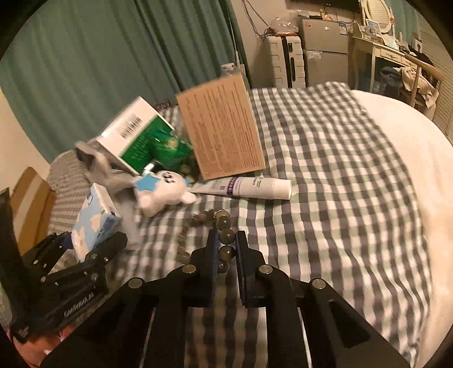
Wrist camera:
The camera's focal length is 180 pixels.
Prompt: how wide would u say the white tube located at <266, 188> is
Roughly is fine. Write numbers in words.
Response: Two centimetres

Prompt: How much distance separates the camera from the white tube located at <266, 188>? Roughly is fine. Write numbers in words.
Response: Sixteen centimetres

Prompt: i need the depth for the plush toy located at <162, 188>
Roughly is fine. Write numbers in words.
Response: Seventeen centimetres

